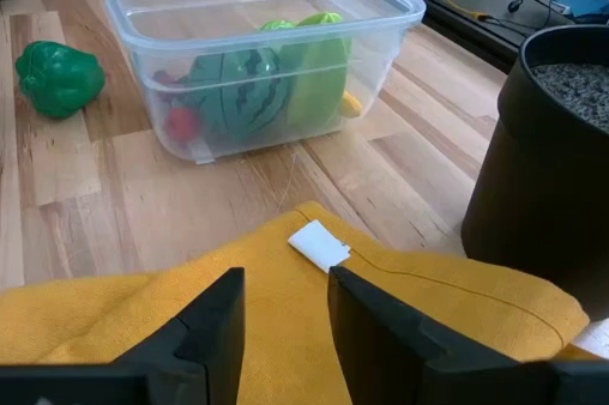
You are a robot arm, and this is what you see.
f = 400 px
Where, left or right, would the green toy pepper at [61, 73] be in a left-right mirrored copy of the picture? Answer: Right
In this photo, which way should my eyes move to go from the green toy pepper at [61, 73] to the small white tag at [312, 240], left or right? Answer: Right
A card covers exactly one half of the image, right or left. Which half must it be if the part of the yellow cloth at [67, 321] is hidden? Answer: Left
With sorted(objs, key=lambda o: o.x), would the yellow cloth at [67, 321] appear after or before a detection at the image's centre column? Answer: Before
